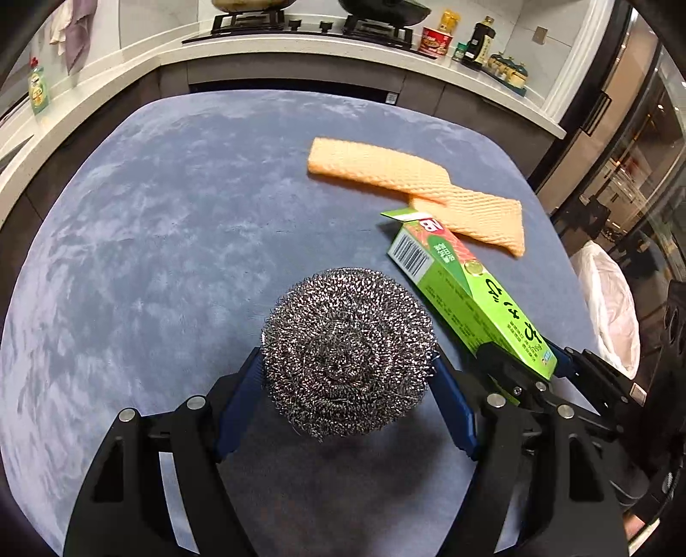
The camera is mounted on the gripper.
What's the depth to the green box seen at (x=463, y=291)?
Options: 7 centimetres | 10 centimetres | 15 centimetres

15 centimetres

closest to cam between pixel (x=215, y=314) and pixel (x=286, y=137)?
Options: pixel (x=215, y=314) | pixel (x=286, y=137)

pixel (x=215, y=314)

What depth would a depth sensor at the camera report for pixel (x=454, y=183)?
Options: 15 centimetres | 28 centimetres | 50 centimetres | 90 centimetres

28 centimetres

